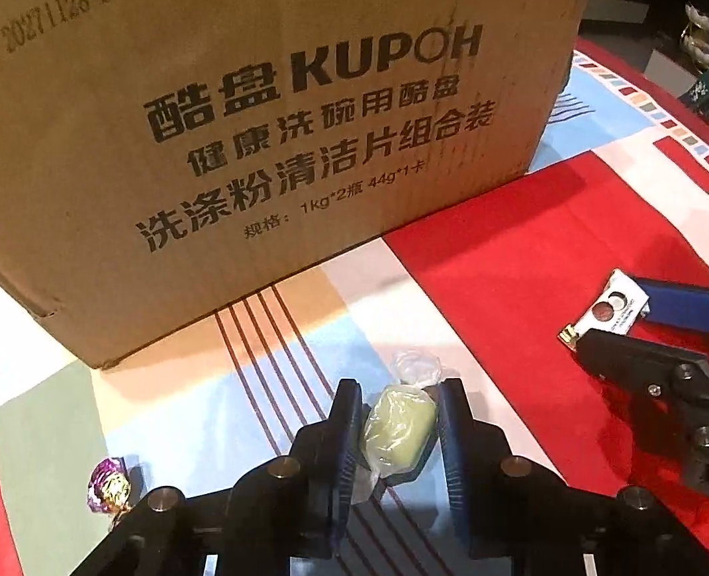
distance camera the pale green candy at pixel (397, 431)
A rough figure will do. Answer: I'd say 11 centimetres.
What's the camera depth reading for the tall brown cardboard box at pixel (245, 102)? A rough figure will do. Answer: I'd estimate 9 centimetres.
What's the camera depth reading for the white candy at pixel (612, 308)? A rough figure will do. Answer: Roughly 14 centimetres from the viewpoint.
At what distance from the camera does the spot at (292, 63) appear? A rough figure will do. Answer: 9 centimetres or so.
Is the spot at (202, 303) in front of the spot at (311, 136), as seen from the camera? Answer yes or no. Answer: no
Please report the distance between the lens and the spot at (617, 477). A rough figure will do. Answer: It's roughly 11 centimetres from the lens.
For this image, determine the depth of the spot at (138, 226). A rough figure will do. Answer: It's roughly 10 centimetres from the lens.
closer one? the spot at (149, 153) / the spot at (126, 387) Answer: That would be the spot at (149, 153).
